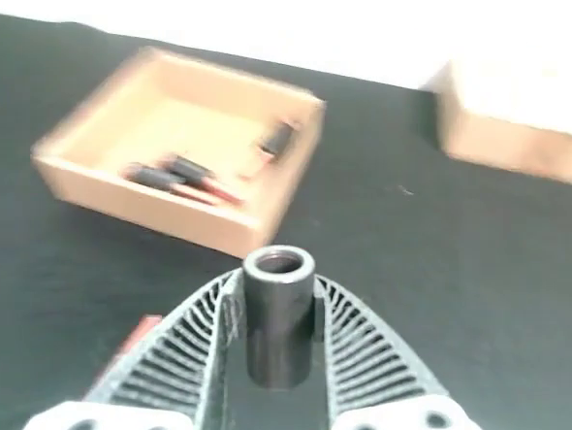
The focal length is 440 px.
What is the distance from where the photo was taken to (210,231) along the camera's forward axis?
12.07 inches

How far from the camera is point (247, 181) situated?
0.372m

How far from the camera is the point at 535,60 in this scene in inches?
17.18

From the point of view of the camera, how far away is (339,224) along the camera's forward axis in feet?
1.144

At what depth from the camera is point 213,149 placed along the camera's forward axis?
39.4 centimetres

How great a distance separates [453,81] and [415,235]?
0.183 metres

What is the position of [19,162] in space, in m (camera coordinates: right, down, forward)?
(-0.221, -0.044, 0.368)

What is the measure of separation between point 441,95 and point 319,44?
141 millimetres

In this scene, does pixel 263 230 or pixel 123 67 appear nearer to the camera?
pixel 263 230

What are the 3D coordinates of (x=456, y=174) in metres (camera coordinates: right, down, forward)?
(0.154, -0.037, 0.398)

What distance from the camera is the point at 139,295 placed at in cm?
29.9

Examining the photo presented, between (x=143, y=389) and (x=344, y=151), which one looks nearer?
(x=143, y=389)

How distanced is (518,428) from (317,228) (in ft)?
0.591

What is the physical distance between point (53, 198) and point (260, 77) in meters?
0.247

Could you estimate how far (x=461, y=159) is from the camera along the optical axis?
0.404m

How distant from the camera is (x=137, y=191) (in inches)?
11.71

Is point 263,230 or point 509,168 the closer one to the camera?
point 263,230

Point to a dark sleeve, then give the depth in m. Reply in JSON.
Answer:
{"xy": [276, 327], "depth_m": 0.119}
